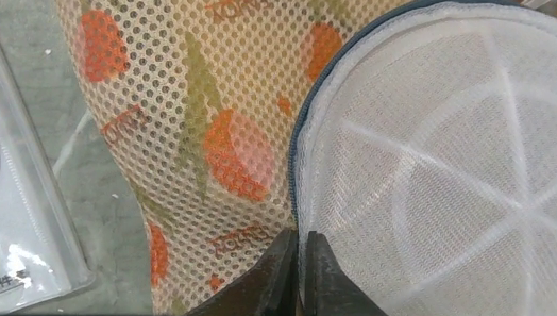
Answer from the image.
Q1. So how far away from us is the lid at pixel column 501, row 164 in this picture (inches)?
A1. Approx. 6.0 inches.

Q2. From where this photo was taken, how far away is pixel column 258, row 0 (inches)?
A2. Approx. 6.3 inches.

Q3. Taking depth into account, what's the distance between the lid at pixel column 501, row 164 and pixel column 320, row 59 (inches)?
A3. Approx. 2.9 inches.

